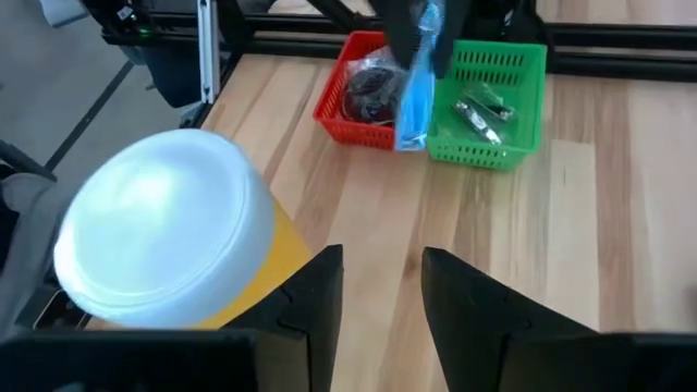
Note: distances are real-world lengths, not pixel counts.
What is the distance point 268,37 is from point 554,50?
0.408 metres

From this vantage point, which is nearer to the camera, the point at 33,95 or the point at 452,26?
the point at 452,26

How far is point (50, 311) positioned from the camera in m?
0.346

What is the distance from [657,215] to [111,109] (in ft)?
7.243

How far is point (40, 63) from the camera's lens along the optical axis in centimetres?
217.6

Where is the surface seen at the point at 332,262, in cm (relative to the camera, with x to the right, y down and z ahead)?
(-0.4, 1.7, 9.0)

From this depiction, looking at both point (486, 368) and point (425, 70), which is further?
point (425, 70)

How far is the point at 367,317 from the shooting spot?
34.2cm

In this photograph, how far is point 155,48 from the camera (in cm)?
63.1

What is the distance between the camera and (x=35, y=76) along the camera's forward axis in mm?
2118

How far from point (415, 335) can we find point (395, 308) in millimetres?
30

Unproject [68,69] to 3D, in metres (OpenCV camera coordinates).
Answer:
(-1.680, -0.767, 2.099)

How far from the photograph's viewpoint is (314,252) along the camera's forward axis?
0.384 m

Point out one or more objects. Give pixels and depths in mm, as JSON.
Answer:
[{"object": "red tray", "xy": [334, 111], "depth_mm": 436}]

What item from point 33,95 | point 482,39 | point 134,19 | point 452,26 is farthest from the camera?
point 33,95

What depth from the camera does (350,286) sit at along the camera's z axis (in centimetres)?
35.9

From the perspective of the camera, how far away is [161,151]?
19.4 centimetres

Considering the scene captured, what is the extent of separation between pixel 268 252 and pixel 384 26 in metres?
0.125
